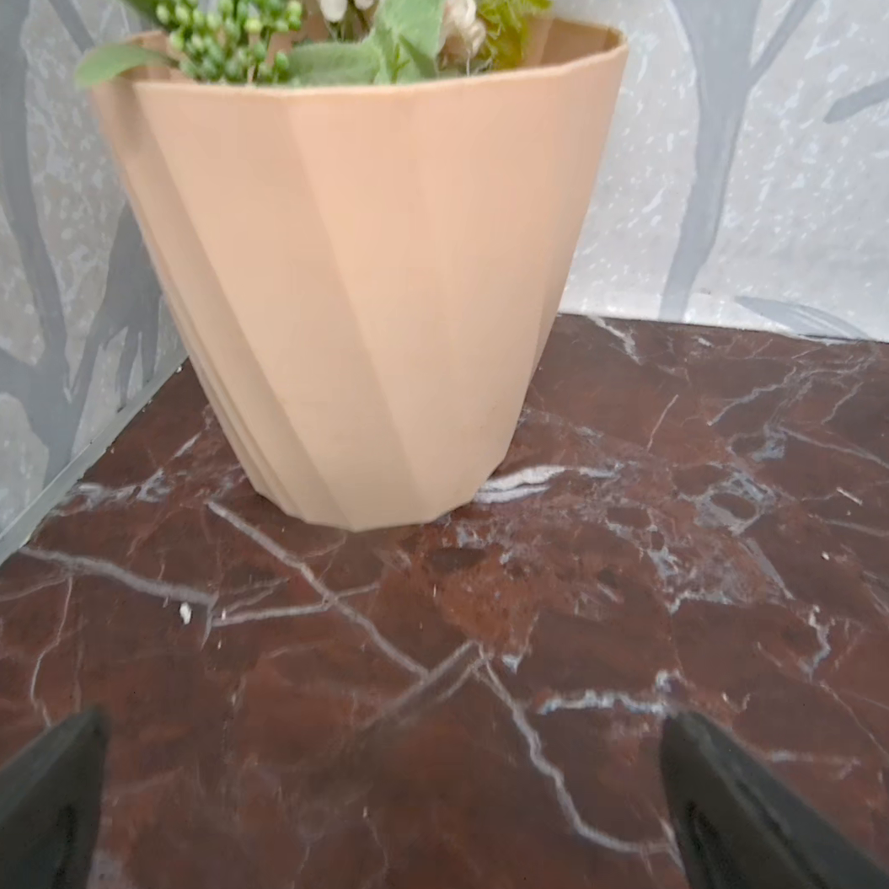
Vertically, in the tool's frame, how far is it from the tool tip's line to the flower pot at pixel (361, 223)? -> Looks like 6cm up.
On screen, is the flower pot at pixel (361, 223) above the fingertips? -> Yes.
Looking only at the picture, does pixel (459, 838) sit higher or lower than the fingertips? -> In the picture, pixel (459, 838) appears lower than the fingertips.
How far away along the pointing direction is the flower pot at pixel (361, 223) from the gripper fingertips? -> Approximately 11cm.
